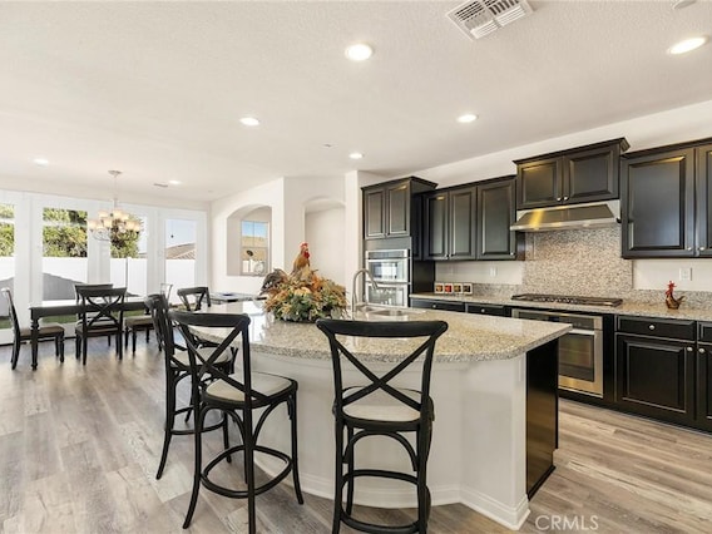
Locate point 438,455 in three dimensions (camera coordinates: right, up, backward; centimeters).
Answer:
(43, -99, -191)

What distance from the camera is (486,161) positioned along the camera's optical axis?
15.3 feet

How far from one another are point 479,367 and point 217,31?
7.99ft

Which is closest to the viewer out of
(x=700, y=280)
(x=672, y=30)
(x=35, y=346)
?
(x=672, y=30)

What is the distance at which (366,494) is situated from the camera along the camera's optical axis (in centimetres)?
189

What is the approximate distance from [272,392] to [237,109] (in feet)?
8.48

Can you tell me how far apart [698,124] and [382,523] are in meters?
4.11

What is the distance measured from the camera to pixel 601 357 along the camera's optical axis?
3219mm

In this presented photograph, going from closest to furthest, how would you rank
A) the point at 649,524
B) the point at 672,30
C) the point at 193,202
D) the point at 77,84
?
1. the point at 649,524
2. the point at 672,30
3. the point at 77,84
4. the point at 193,202

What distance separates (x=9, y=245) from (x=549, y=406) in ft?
25.0

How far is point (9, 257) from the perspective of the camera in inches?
222

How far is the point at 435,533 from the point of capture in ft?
5.60

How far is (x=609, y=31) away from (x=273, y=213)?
187 inches

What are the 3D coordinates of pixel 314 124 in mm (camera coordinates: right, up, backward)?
(-423, 1424, -3603)

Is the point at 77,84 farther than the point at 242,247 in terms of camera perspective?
No

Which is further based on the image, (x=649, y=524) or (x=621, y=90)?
(x=621, y=90)

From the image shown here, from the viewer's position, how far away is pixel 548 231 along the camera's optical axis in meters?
4.08

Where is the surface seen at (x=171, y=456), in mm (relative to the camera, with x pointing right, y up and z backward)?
(-1229, -1260, -2371)

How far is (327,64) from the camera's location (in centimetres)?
251

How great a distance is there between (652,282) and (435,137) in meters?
2.54

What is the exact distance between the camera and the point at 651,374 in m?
2.99

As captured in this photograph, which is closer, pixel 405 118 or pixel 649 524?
pixel 649 524

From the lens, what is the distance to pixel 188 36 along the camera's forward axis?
2.18m
